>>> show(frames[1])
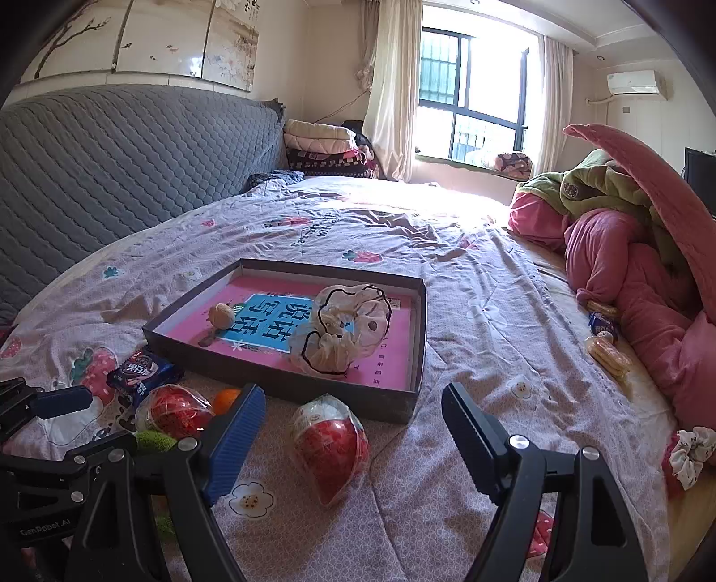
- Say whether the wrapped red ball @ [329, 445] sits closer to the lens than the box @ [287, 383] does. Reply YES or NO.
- YES
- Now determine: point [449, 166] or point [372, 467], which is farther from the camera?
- point [449, 166]
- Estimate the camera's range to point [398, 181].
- 2394 millimeters
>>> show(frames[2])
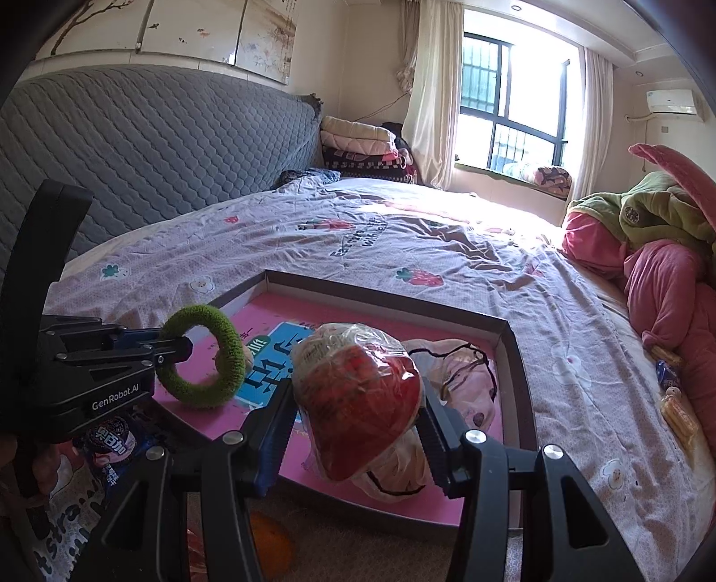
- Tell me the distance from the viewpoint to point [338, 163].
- 1699 millimeters
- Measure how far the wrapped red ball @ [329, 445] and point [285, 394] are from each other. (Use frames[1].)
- 93 millimeters
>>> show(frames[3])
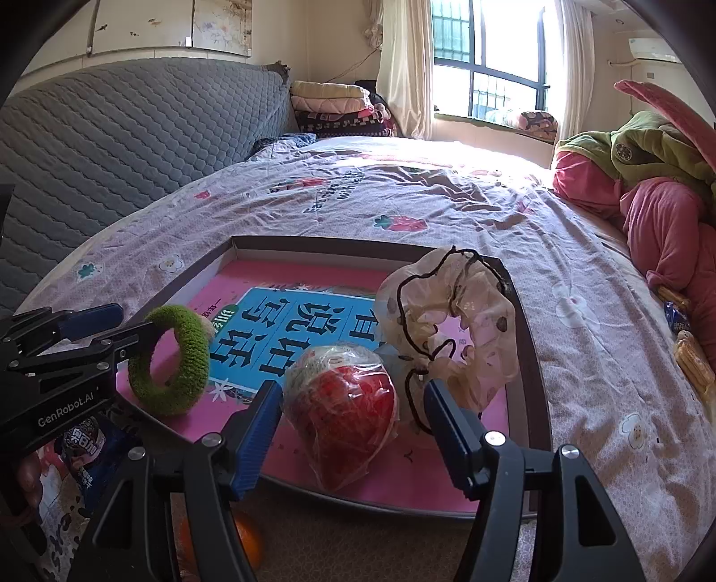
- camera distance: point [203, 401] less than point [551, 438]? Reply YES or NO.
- NO
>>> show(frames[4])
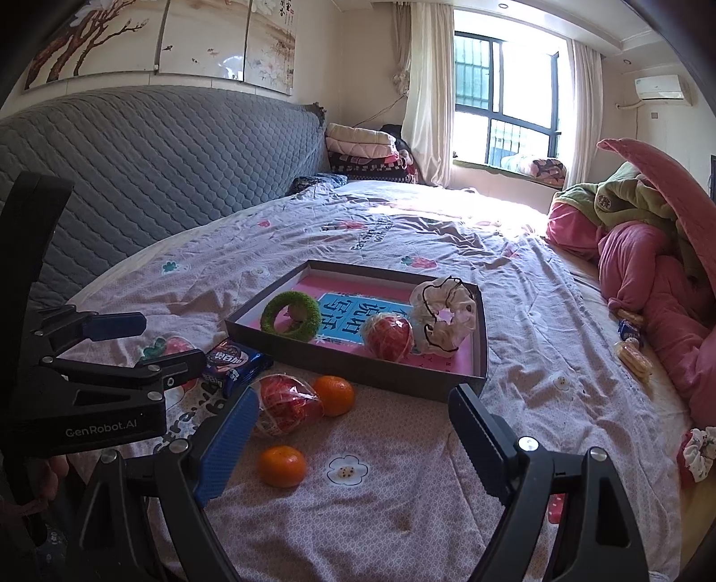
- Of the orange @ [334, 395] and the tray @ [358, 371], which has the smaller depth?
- the orange
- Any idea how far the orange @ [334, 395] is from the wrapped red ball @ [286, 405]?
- 46 millimeters
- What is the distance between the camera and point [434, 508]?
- 163 millimeters
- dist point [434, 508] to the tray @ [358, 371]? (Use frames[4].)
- 151 millimeters
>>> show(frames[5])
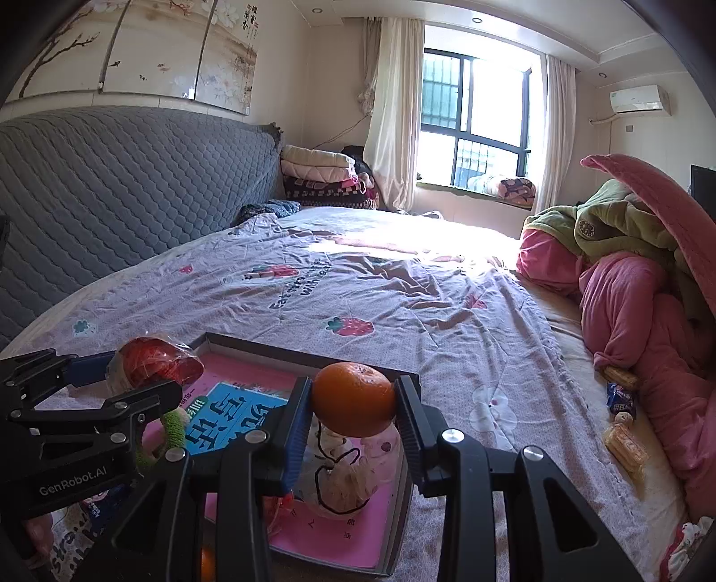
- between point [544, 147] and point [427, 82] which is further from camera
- point [427, 82]
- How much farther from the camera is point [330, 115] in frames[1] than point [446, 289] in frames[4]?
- 1908 millimeters
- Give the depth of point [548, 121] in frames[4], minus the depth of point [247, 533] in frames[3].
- 2096 millimeters
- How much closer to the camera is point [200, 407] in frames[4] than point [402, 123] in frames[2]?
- 1919 millimeters
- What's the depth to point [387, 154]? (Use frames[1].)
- 2290 millimeters
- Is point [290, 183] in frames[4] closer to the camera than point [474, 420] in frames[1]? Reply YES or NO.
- NO
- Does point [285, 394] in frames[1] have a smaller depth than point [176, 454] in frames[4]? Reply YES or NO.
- NO
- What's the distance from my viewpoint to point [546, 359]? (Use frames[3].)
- 176 millimeters
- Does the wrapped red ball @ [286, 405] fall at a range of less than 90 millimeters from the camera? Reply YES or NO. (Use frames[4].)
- NO
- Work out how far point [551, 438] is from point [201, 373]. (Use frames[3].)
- 190 millimeters
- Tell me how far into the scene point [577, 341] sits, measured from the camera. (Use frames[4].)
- 330 millimeters
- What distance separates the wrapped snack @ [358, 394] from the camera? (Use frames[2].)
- 90 millimeters
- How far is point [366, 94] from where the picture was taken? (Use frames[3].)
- 1412 millimeters
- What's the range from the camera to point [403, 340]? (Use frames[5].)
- 430 millimeters
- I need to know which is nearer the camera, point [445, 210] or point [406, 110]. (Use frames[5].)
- point [406, 110]
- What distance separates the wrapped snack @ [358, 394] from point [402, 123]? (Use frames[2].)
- 2808 millimeters
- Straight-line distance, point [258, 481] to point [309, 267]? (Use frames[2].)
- 380 millimeters
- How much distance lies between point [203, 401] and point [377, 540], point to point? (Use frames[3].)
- 135 millimeters
